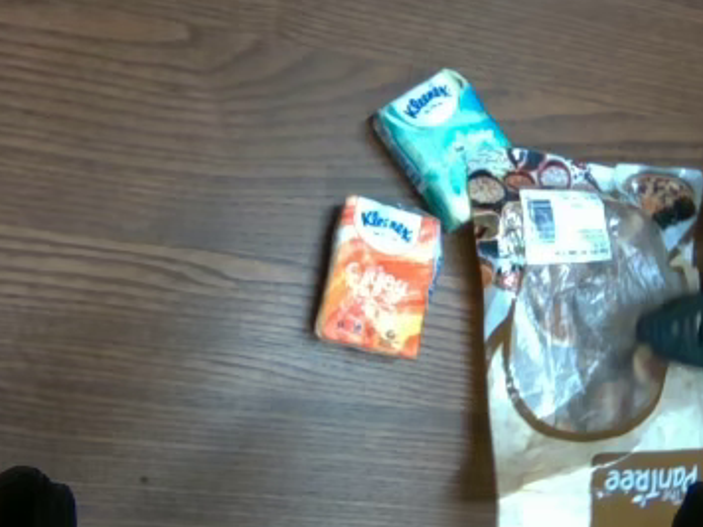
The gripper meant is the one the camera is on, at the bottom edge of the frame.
With respect to the fingers, the teal packet near <437, 129> is located on the right.
The left/right displacement of the orange packet near <386, 257> relative to the tool tip is 1 centimetre right.
The axial distance from the jaws to the teal packet near <437, 129> is 27 centimetres.
The fingertips would draw level with the orange packet near <386, 257> after a forward move of 22 centimetres.
